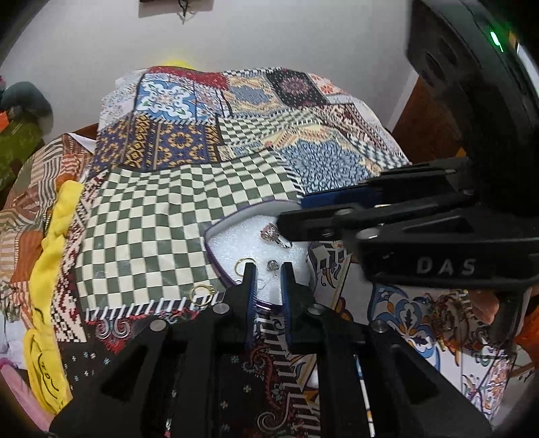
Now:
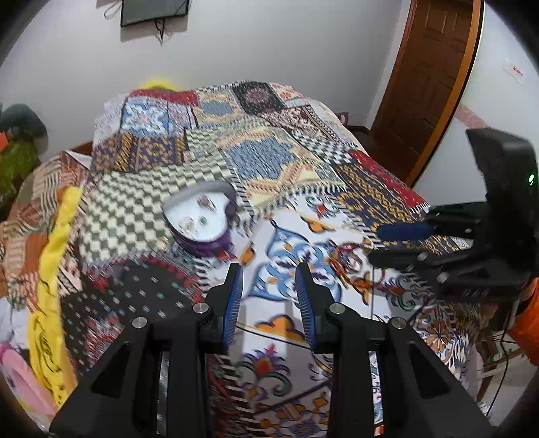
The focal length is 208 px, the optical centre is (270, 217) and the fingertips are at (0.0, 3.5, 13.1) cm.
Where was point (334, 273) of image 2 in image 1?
[433, 335]
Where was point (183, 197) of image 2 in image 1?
[234, 222]
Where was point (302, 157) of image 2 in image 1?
[376, 172]
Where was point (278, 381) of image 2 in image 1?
out of view
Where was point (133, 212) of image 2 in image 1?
[155, 236]
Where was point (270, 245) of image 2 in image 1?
[369, 306]
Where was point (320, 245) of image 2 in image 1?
[418, 300]
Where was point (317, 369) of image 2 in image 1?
out of view
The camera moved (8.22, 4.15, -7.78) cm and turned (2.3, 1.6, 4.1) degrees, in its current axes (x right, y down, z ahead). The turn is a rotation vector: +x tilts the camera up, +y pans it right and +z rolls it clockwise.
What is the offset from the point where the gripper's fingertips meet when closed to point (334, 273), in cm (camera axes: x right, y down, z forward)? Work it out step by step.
Same point in image 1: (433, 335)
Lens distortion: too large to triangulate
Depth ~ 19.4 cm
Right of the camera ~ 6.4 cm
Down from the camera ~ 5.6 cm
From the fingertips = (right, down, depth) - fingertips = (6.4, 5.6, 19.4) - (0.0, 3.5, 13.1) = (6.4, 2.1, 6.3) cm
Would closing now pinch that exact spot? no
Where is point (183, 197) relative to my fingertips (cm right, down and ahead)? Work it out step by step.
Same point in image 1: (234, 222)
Lens distortion: too large to triangulate
Depth ~ 25.9 cm
Right of the camera ~ -11.6 cm
Down from the camera ~ -2.6 cm
From the fingertips = (right, down, depth) - fingertips = (-11.6, -2.6, 25.9) - (0.0, 3.5, 13.1) = (-11.6, -6.1, 12.8) cm
Would closing now pinch that exact spot? no
